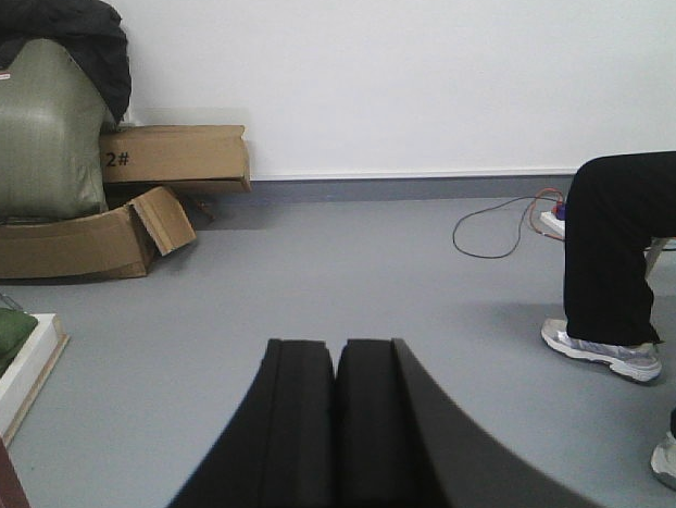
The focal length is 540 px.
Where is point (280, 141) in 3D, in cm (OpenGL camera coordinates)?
(-23.1, 45.3, -215.4)

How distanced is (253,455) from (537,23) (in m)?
2.15

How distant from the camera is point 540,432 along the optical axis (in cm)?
125.1

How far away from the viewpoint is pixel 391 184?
7.464 ft

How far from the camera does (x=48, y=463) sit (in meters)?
1.18

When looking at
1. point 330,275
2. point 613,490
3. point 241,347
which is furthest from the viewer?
point 330,275

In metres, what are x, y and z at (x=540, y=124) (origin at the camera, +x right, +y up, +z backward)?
(0.807, 0.517, -2.142)

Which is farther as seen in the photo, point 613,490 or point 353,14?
point 353,14

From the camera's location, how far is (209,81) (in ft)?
6.57

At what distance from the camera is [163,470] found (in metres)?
1.17

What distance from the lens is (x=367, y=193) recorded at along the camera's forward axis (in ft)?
7.52

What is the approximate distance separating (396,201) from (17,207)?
1396 mm

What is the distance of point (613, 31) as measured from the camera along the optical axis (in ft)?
6.37

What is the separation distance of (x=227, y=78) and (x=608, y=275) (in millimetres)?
1454

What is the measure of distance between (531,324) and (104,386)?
1180mm

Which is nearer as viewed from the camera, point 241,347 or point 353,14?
point 241,347

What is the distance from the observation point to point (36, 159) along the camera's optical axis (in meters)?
1.57
